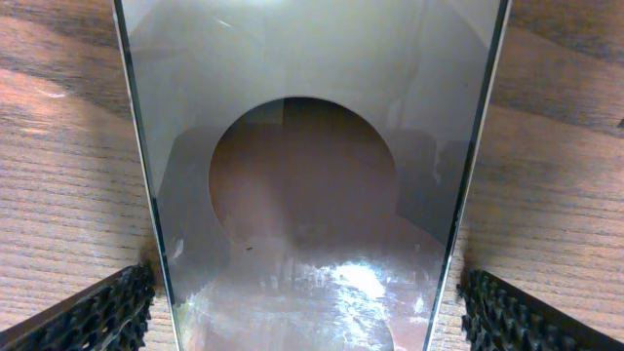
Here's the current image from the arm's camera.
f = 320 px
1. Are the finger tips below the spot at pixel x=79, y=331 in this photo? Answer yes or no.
No
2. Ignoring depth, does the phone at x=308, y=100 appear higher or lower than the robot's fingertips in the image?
Higher
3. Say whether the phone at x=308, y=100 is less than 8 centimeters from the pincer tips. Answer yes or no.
Yes
